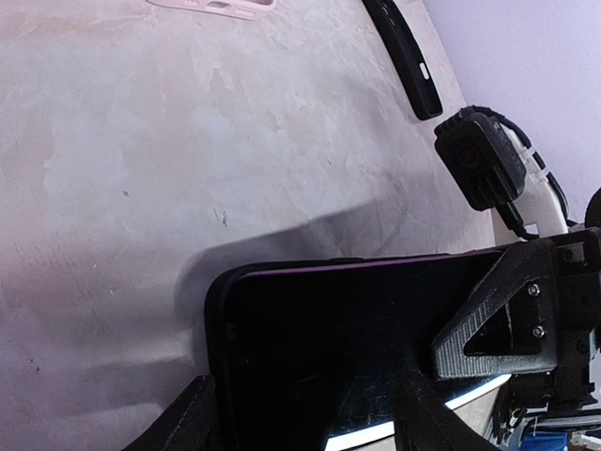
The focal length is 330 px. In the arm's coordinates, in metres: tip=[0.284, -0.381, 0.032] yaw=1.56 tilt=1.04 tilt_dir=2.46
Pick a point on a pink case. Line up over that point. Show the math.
Pink case: at (251, 13)
Going straight down, the gripper lands at: (295, 388)
Offset right in the picture ~ -0.017 m
Offset up in the picture ~ 0.160 m
Picture right, in the arm's axes = (cos(yaw), sin(yaw)) = (cos(1.56), sin(1.56)) = (0.011, 1.000)
Picture up, in the arm's axes = (-sin(yaw), cos(yaw)) = (-1.000, 0.011)
Move = offset right * picture right + offset up * picture up = -0.017 * (0.011, 1.000) + 0.160 * (-1.000, 0.011) = (-0.160, -0.015) m
New position = tip + move = (0.284, -0.381) + (-0.160, -0.015) = (0.124, -0.396) m
Distance to move = sqrt((-0.160)**2 + (-0.015)**2) = 0.161 m
Lined up before moving (within 0.02 m)? 0.161 >= 0.02, so no
